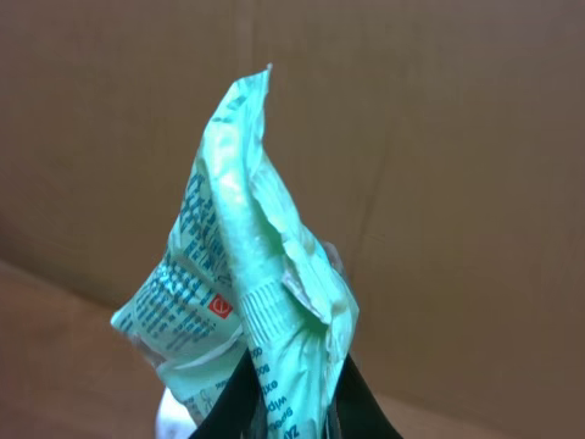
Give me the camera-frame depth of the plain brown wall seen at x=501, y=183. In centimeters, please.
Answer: About 33.0 cm.
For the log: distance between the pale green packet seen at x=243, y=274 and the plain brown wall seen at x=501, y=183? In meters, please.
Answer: About 0.315 m.
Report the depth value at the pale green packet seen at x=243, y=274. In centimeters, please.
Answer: About 8.0 cm.
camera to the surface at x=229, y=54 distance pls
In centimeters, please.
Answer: About 35.2 cm.
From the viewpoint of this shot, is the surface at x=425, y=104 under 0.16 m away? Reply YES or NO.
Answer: NO.
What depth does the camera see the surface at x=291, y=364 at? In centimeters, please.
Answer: About 7.6 cm.
